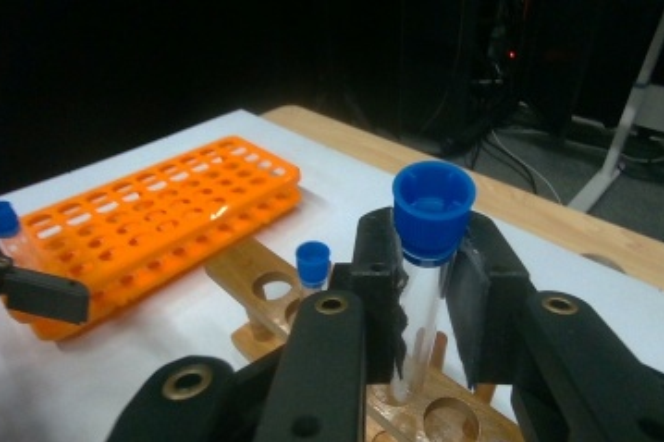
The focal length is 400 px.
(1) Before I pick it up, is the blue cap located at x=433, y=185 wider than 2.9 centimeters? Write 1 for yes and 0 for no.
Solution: 0
